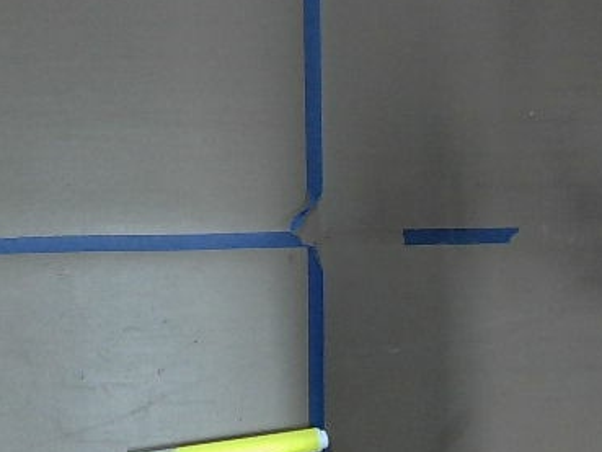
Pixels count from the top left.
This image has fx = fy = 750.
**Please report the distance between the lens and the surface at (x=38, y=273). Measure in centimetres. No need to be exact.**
47 cm

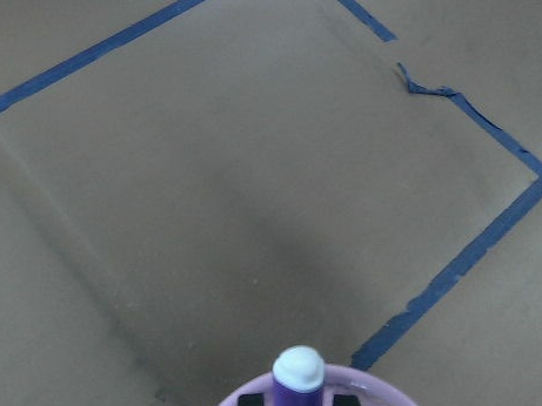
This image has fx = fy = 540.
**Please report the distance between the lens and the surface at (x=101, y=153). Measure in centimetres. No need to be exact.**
30 cm

